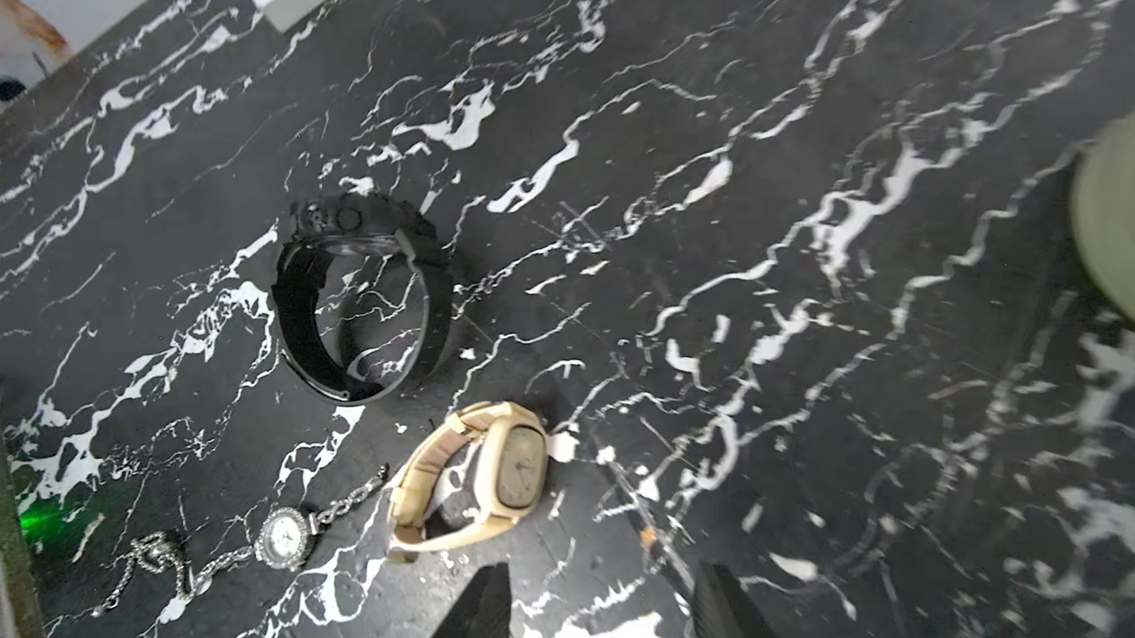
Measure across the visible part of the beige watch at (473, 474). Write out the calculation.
Physical size ≈ 6.5 cm
Endpoints: (389, 500), (550, 451)
Size in the image = √((550 - 389)² + (500 - 451)²) = 168 px
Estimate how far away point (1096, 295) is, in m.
0.17
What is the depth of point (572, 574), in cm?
17.8
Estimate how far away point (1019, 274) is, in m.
0.18
